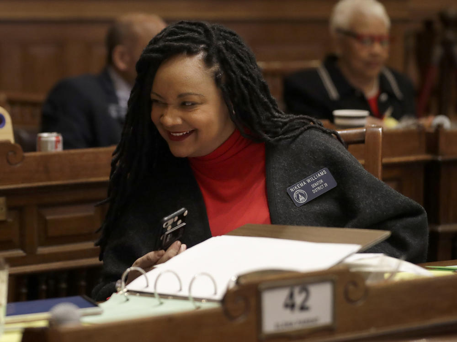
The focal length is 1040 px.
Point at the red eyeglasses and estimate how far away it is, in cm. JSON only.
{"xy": [367, 38], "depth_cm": 305.8}
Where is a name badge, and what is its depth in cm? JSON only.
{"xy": [311, 187], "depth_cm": 164.3}
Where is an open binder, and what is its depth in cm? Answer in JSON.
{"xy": [250, 257], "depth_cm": 130.7}
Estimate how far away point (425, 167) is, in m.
2.551
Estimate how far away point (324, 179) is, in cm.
164.3
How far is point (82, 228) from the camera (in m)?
2.277
